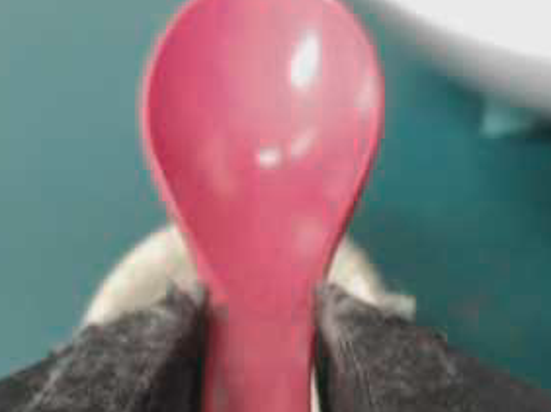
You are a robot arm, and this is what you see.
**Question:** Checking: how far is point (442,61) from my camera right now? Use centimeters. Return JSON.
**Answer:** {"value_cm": 24.7}

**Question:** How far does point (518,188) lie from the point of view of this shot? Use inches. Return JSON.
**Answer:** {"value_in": 11.4}

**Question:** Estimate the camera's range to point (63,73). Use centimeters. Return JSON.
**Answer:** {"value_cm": 32.5}

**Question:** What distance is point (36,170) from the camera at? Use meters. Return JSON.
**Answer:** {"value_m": 0.307}

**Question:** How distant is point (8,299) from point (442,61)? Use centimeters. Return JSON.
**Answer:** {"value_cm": 11.1}

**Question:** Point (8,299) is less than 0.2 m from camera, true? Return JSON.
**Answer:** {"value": false}

